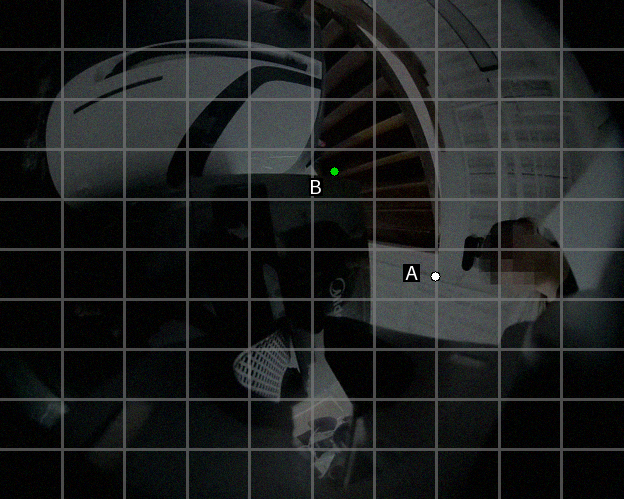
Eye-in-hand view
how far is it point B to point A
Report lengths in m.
1.66

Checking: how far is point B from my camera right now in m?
1.60

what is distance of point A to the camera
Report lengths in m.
1.30

